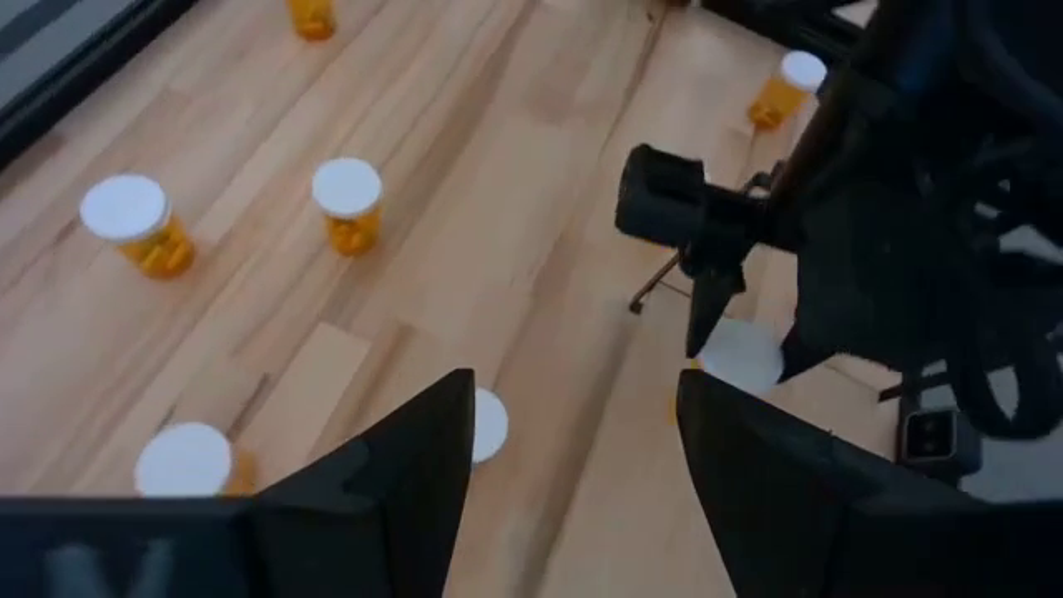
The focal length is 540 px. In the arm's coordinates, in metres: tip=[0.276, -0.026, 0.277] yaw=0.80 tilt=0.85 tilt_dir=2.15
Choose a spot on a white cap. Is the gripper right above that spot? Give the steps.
White cap: pixel (123, 205)
Going straight down, the gripper lands at: (447, 524)
Gap right in the picture ≈ -0.218 m
Gap up in the picture ≈ 0.171 m
Picture right, in the arm's axes = (cos(yaw), sin(yaw)) = (cos(0.80), sin(0.80)) = (0.697, 0.717)
Picture up, in the arm's axes = (-sin(yaw), cos(yaw)) = (-0.717, 0.697)
Move = gap right × picture right + gap up × picture up = -0.218 × (0.697, 0.717) + 0.171 × (-0.717, 0.697) = (-0.275, -0.037) m
New position = tip + move = (0.276, -0.026) + (-0.275, -0.037) = (0.001, -0.063) m
Distance to move = √((-0.275)² + (-0.037)²) = 0.277 m
Lined up (within 0.02 m)? 0.277 ≥ 0.02, so no
